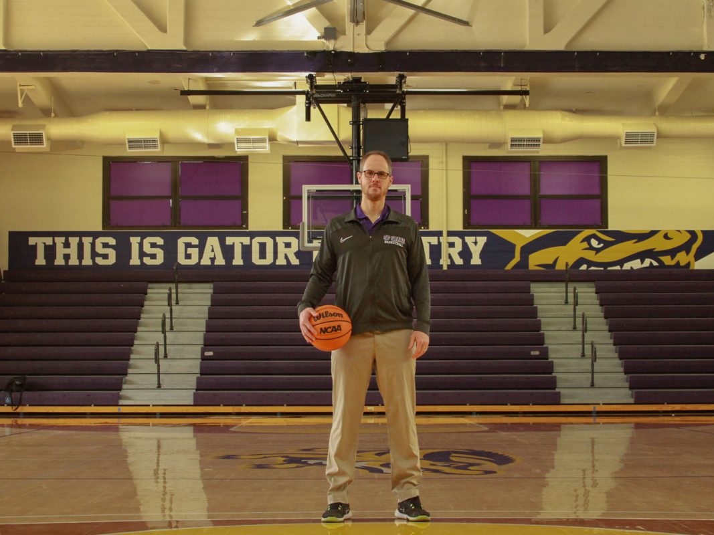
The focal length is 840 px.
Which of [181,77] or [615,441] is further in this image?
[181,77]

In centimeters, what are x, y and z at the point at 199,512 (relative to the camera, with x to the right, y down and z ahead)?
(-68, 106, 365)

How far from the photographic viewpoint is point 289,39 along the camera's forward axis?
31.5 ft

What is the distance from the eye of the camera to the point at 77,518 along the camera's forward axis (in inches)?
140

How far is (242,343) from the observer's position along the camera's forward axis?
11.8 m

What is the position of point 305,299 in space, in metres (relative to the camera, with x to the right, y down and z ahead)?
(-0.22, 0.14, 3.65)

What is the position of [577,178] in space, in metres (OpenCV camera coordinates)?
(3.72, -1.49, 14.07)

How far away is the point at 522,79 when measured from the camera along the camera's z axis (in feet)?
37.5

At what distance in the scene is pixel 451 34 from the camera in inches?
377

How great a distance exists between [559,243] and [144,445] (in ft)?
30.1

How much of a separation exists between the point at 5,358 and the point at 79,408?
181 cm

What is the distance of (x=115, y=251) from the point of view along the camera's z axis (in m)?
14.1

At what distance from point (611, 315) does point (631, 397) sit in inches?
75.3

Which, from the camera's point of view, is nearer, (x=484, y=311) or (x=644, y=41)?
(x=644, y=41)

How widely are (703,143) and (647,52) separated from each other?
17.0ft

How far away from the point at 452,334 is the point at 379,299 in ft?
27.4

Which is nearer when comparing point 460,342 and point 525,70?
point 525,70

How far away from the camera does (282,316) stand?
12.3 metres

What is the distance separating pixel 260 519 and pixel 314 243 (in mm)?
6910

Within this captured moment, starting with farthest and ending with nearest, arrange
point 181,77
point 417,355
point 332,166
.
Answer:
point 332,166 → point 181,77 → point 417,355

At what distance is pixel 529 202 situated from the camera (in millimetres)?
14020

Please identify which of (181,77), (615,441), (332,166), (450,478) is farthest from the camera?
(332,166)

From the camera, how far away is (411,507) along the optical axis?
11.2 feet
